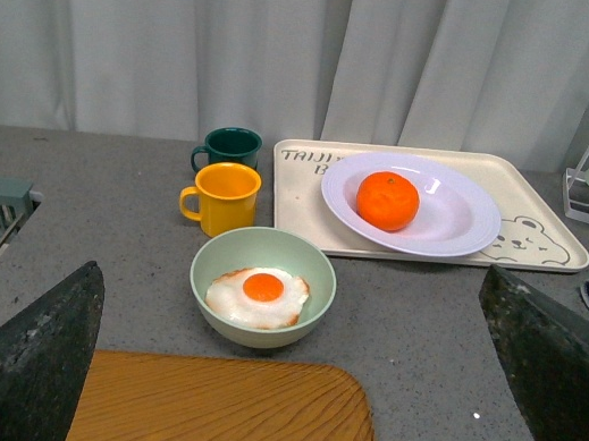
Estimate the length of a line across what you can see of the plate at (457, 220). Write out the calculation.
Real size ≈ 22.7 cm
Edge pixels: (323, 175), (497, 233)
Size in pixels = √((497 - 323)² + (233 - 175)²) = 183 px
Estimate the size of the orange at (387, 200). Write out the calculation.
Real size ≈ 7.5 cm
Edge pixels: (360, 187), (416, 215)
Size in pixels = √((416 - 360)² + (215 - 187)²) = 63 px
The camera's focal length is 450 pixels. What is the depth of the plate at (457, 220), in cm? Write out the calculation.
Distance = focal length · real size / size in pixels = 450 · 22.7 / 183 = 55.8 cm
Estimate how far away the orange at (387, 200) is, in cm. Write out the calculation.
Distance = focal length · real size / size in pixels = 450 · 7.5 / 63 = 53.6 cm
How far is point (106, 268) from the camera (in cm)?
49.8
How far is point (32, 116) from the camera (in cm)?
76.2
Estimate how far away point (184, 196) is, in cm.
53.6
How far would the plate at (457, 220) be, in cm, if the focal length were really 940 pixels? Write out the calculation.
Distance = focal length · real size / size in pixels = 940 · 22.7 / 183 = 116.6 cm
